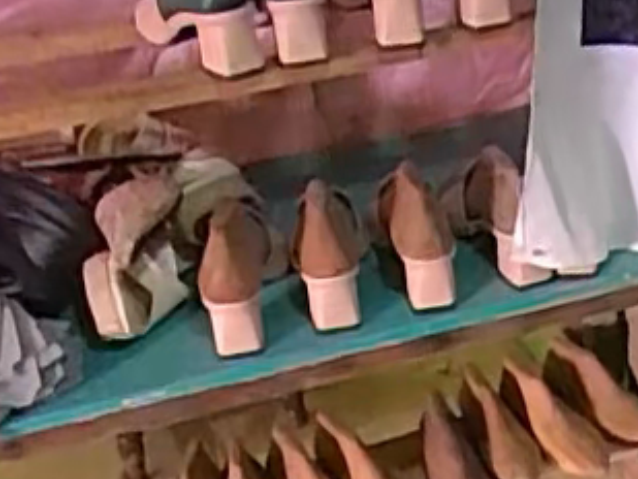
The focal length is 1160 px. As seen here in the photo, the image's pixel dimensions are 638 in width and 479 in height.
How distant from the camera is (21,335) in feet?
3.820

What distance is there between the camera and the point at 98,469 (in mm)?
1613

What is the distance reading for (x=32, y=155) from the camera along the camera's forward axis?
4.393 feet

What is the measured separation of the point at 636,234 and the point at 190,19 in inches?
25.13

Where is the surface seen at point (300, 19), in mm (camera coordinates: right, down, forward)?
(-16, -229, 1254)

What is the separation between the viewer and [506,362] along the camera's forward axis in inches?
65.34

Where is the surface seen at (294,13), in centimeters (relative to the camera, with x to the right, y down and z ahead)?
(-2.2, -22.8, 121.3)

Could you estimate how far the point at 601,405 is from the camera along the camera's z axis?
5.108ft

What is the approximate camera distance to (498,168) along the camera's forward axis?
1238 millimetres

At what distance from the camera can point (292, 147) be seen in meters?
1.735

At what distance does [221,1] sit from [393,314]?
35.7 centimetres

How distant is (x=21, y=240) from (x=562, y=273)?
0.558 metres

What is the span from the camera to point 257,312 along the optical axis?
3.877ft

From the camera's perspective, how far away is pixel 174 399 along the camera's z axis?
3.843 ft

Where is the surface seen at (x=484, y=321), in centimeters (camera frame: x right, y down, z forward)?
(17.6, 8.6, 122.3)
